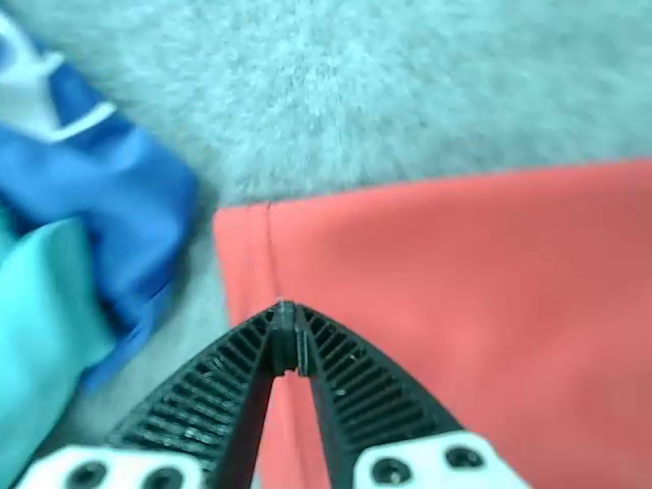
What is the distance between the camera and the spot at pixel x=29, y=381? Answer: about 122 millimetres
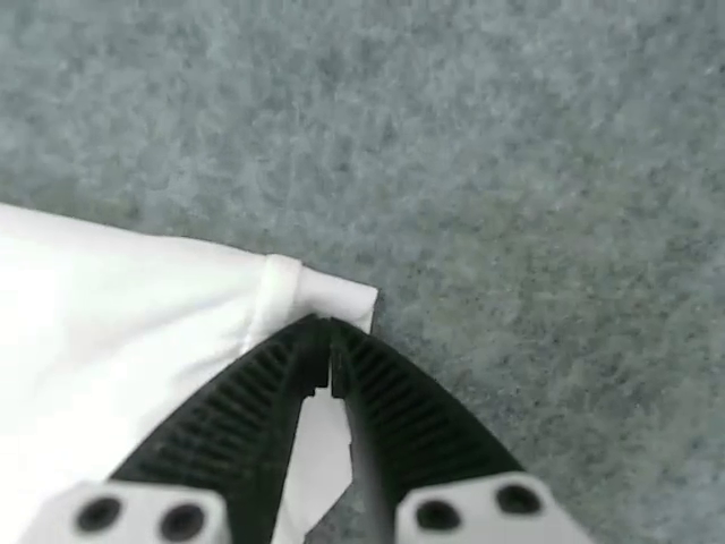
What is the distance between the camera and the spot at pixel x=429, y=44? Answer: about 99 millimetres
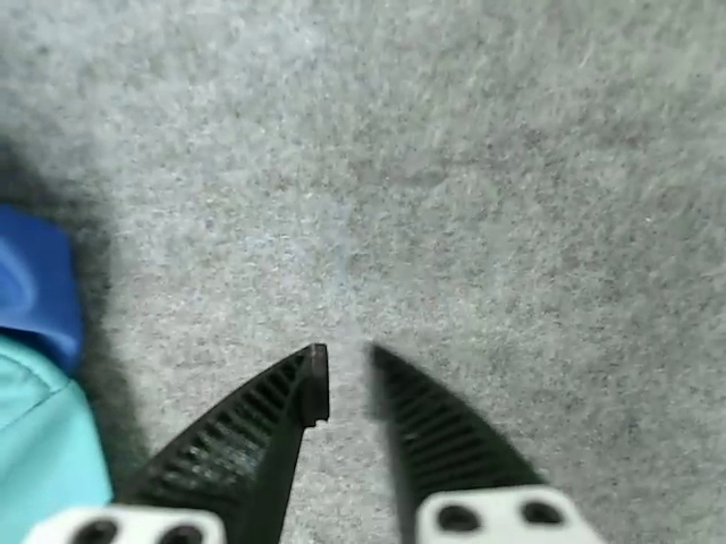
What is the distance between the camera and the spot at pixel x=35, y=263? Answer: about 121 millimetres
